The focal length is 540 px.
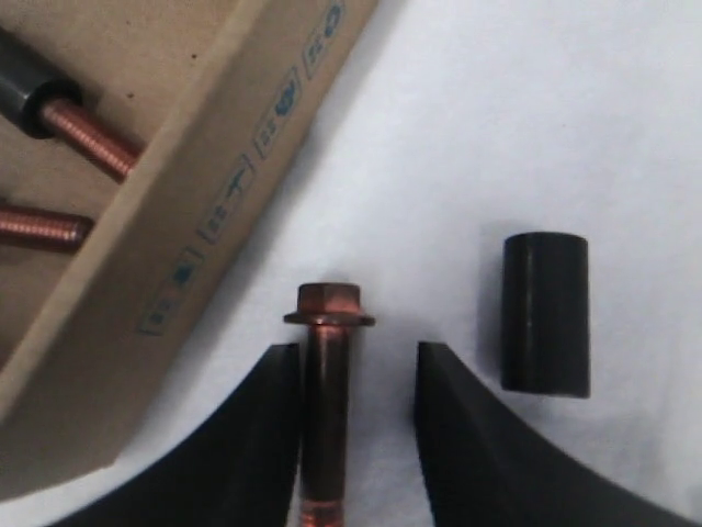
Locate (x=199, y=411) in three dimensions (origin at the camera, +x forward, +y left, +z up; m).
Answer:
(0.132, 0.037, -0.041)

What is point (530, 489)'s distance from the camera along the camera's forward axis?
0.216 ft

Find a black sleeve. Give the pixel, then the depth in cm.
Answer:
(545, 313), 11.6 cm

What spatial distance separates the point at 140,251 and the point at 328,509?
64mm

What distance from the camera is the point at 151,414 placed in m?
0.132

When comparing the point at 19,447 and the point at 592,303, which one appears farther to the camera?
the point at 592,303

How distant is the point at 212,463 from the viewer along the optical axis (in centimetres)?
7.3

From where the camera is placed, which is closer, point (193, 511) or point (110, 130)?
point (193, 511)

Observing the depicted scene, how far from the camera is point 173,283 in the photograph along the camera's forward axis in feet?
0.366

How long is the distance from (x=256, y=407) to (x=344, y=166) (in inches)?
2.98

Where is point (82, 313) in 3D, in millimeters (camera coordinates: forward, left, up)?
(85, 42, -11)

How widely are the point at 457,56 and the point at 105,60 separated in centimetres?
9.8

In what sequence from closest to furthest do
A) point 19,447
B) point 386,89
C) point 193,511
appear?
point 193,511 < point 19,447 < point 386,89

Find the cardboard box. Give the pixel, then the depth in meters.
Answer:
(188, 243), 0.108 meters

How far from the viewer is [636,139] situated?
0.144 metres

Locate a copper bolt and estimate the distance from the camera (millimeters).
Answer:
(327,384), 114 millimeters

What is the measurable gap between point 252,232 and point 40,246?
0.050 metres

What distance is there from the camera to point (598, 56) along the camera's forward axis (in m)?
0.150

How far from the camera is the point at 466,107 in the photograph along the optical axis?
5.84 inches

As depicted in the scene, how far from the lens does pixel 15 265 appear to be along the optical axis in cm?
13.8
